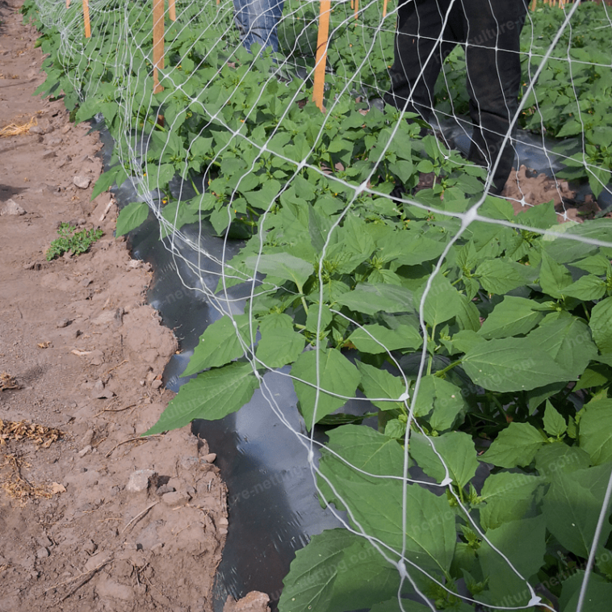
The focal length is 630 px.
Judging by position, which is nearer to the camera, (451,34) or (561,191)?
(451,34)

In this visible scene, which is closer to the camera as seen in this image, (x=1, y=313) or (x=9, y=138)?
(x=1, y=313)

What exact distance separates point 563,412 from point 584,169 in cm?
291

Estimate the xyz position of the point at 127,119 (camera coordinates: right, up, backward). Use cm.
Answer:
(-93, 97, -331)

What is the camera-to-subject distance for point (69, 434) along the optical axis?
7.44 feet

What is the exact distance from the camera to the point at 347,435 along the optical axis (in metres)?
1.22

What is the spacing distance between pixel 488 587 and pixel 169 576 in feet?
3.26

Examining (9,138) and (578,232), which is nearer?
(578,232)

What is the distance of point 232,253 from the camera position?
277cm

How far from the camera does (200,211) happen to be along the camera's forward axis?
8.98 ft

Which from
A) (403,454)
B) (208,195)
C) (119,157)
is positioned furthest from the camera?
(119,157)

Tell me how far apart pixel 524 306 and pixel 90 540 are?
137 cm

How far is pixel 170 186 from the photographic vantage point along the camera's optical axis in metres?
3.30

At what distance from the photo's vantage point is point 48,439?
2.22 meters

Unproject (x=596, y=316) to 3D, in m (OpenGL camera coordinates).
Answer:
(0.55, -0.02, -1.23)

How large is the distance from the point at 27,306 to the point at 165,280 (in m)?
0.78

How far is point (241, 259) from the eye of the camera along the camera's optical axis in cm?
188

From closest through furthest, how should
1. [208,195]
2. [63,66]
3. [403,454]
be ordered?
1. [403,454]
2. [208,195]
3. [63,66]

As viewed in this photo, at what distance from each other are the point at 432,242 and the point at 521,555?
849 mm

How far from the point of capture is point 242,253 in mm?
1942

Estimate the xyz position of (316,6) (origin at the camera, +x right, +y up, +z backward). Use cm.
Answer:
(13, 406, -879)

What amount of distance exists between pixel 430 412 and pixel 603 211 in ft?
10.3

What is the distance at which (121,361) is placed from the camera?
8.69 feet
